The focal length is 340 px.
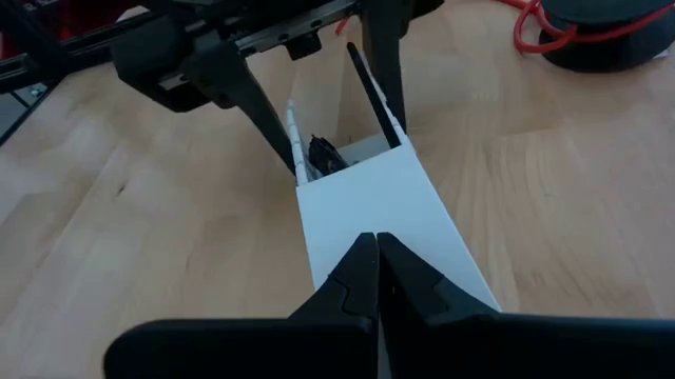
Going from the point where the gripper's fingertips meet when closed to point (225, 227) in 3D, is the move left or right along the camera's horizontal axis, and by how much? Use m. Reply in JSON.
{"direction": "left", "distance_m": 0.076}

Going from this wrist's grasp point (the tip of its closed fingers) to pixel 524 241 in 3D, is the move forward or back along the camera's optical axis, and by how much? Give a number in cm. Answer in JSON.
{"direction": "forward", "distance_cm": 3.6}

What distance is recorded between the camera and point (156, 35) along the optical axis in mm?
168

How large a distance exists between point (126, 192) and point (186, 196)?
56 millimetres

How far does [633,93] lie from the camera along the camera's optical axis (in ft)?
0.556

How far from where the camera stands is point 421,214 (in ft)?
0.350

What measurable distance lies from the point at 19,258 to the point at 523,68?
35.2 centimetres

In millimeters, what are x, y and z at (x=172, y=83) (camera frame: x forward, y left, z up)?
(181, 88, 57)

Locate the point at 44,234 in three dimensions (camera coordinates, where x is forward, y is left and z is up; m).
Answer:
(0.243, 0.209, -0.031)

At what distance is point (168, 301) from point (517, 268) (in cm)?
17.1

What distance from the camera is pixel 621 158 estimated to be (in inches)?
6.00

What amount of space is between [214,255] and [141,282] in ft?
0.152

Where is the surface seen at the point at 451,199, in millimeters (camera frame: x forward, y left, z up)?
(167, -55, -4)

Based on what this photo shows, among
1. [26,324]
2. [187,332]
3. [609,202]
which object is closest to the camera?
[187,332]

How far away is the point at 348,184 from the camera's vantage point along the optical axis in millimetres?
122

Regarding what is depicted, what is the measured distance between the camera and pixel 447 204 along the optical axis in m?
0.166

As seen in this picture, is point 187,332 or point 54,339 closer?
point 187,332

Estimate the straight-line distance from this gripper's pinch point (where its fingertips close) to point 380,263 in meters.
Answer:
0.022

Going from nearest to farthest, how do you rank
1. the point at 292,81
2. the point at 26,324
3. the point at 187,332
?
the point at 187,332, the point at 26,324, the point at 292,81

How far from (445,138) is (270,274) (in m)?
0.118

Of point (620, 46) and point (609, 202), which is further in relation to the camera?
point (620, 46)

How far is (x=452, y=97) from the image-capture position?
0.205 meters

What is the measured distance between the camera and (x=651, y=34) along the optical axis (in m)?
0.181

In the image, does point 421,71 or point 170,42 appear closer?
point 170,42

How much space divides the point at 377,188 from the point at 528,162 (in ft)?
0.308

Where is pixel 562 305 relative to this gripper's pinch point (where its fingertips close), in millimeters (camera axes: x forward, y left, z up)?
(18, -73, -24)

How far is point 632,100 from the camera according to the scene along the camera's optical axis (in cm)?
16.7
